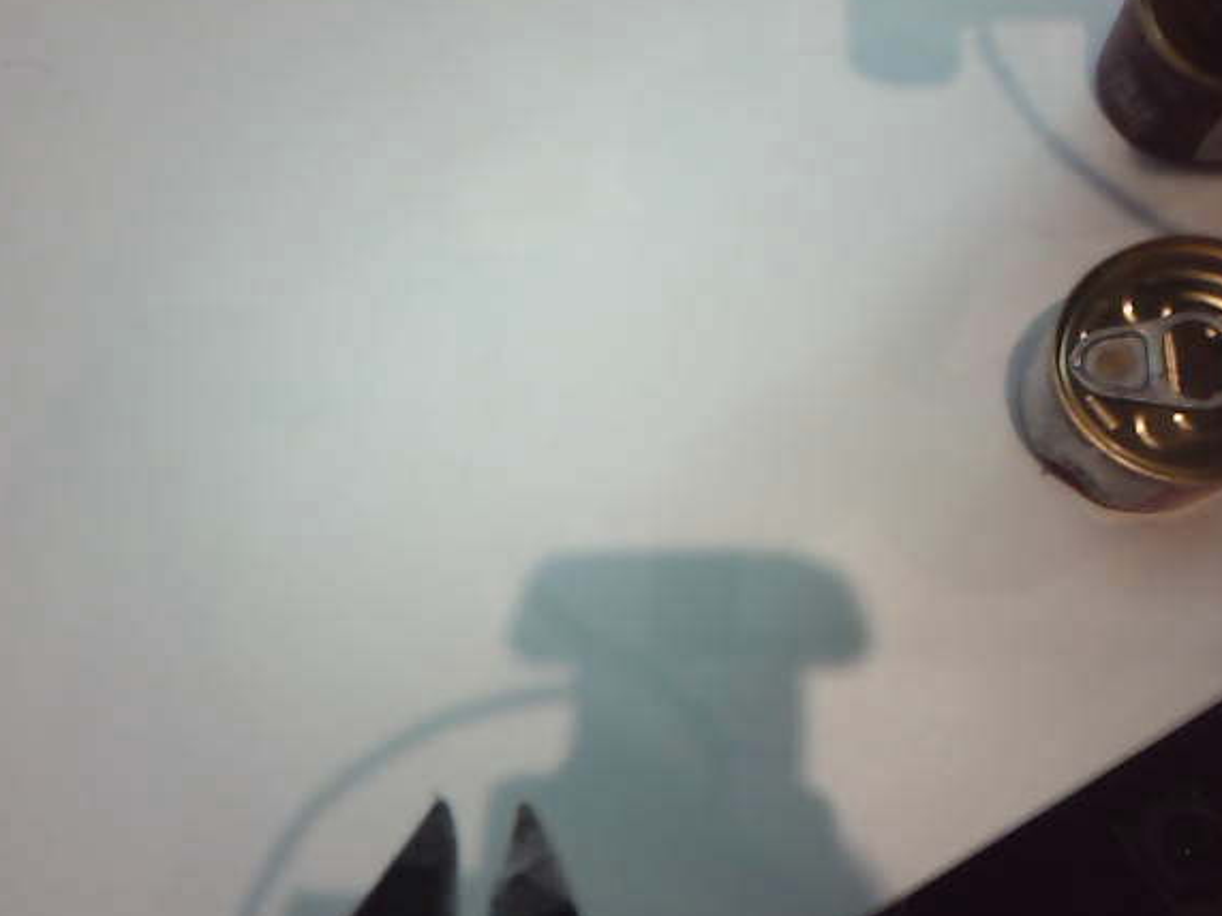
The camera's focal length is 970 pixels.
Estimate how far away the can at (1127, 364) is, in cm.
21.3
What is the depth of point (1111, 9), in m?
0.259
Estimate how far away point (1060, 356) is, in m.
0.209
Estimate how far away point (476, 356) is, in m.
0.281
